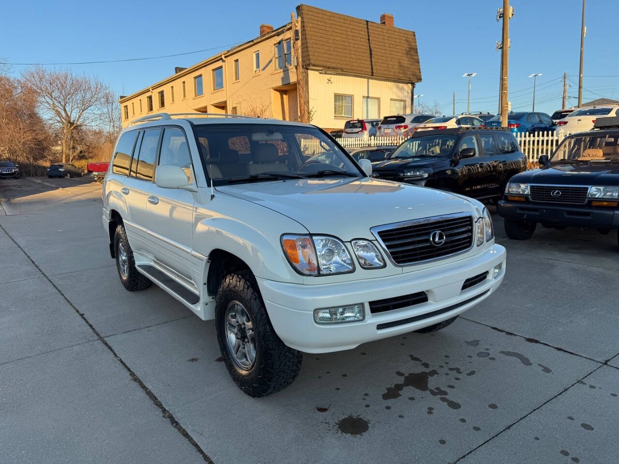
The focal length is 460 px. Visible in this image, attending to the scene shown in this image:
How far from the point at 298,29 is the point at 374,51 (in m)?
6.17

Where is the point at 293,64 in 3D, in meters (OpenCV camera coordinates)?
(-0.83, -8.61, 23.80)

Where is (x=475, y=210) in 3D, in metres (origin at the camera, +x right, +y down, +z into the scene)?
(1.22, -0.16, 3.41)

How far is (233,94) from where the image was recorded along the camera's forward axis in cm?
2911

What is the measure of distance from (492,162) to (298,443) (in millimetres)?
8357

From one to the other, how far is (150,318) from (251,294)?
2150mm

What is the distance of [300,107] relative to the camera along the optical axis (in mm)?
20625

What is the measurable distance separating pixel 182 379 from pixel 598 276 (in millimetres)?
4836

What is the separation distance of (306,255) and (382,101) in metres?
26.3

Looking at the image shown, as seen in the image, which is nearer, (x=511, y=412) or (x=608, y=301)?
(x=511, y=412)

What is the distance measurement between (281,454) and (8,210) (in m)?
15.1

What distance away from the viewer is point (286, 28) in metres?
23.8

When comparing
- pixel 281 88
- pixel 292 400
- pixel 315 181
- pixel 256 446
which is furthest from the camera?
pixel 281 88

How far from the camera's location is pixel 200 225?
3336mm

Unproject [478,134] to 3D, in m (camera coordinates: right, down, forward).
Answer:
(3.50, -2.03, 9.58)

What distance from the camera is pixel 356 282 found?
2.64 m

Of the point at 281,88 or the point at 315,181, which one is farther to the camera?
the point at 281,88

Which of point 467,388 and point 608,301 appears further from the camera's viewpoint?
point 608,301

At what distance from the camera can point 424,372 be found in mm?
3365

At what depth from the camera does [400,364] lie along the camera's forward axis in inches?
138

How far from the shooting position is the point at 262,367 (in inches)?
113

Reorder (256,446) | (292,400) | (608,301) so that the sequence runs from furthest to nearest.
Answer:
(608,301)
(292,400)
(256,446)

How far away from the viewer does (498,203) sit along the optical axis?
7262 mm
